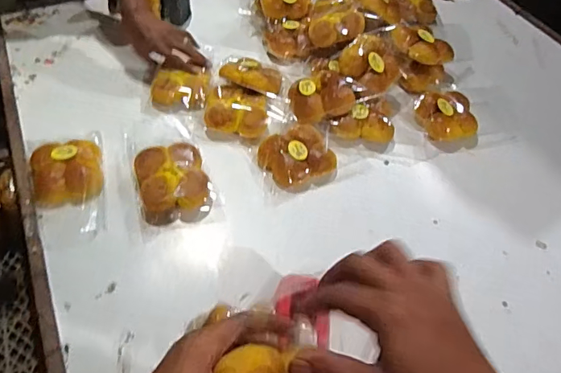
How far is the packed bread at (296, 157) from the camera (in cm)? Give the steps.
Endpoints: (256, 158), (336, 158)
Actual span ≈ 13.8 cm
Span in pixels = 336 − 256 = 80 px
Focal length ≈ 470 px
Distance = focal length × actual span / span in pixels = 470 × 13.8 / 80 = 81.1 cm
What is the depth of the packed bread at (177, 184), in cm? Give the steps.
Endpoints: (174, 142), (188, 222)
Actual span ≈ 13.0 cm
Span in pixels = √((188 − 174)² + (222 − 142)²) = 81 px
Distance = focal length × actual span / span in pixels = 470 × 13.0 / 81 = 75.4 cm
